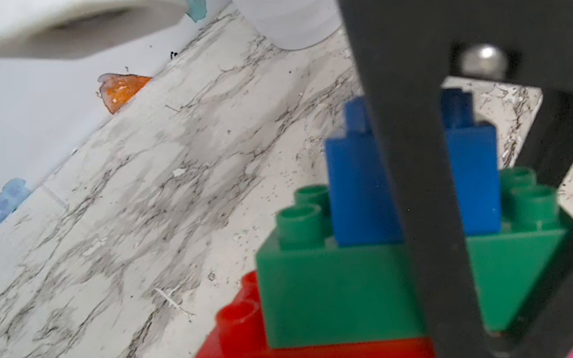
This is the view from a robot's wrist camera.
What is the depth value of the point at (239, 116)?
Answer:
44.0 cm
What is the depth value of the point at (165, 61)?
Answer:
58.8 cm
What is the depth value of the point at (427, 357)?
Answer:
8.2 cm
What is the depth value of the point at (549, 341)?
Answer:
6.6 cm
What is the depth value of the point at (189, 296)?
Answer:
34.2 cm
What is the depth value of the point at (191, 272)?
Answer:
35.4 cm
